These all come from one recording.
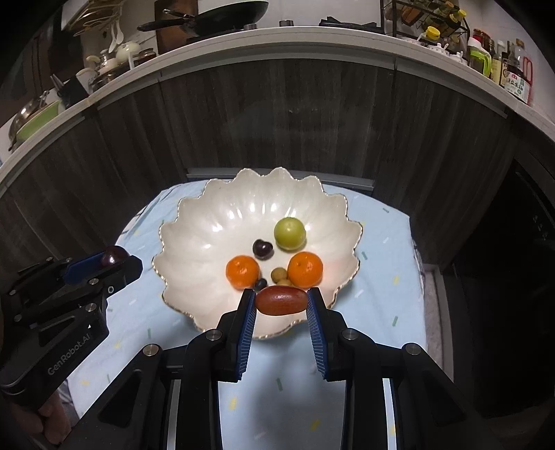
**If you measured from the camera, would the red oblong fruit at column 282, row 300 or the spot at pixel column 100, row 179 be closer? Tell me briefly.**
Looks like the red oblong fruit at column 282, row 300.

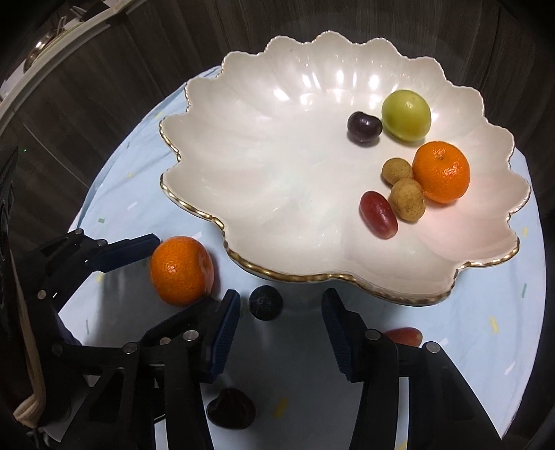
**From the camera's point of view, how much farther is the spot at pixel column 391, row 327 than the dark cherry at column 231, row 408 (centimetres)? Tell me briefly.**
Approximately 2.3cm.

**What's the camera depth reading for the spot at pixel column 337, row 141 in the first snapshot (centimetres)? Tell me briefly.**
About 47.8cm from the camera.

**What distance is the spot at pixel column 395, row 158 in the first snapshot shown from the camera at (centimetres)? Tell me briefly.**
Roughly 46.5cm.

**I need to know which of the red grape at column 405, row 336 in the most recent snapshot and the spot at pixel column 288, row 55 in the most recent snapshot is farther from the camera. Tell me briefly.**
I think the spot at pixel column 288, row 55 in the most recent snapshot.

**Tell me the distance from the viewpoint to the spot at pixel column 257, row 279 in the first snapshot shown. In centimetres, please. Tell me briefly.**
Maybe 27.7cm.

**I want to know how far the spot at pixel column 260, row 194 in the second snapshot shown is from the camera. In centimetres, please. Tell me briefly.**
Somewhere near 15.0cm.

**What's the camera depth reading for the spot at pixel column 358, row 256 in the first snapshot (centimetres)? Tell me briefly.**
I'd say 31.7cm.

